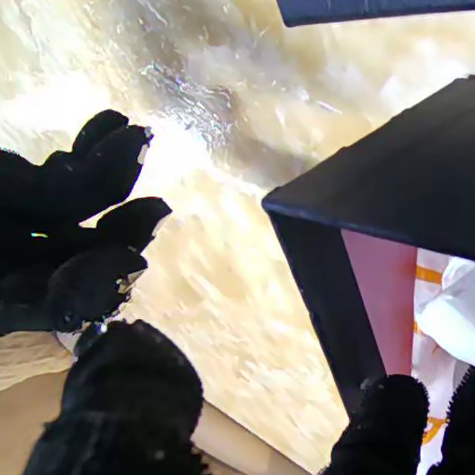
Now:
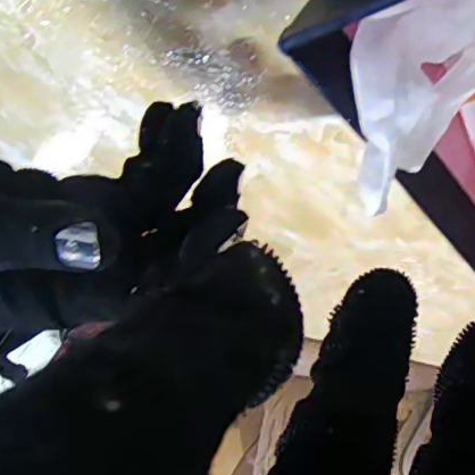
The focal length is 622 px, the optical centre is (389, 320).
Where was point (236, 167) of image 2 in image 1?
[162, 209]
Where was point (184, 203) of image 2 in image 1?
[90, 222]
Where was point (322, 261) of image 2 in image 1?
[227, 323]
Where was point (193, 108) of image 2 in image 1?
[144, 134]
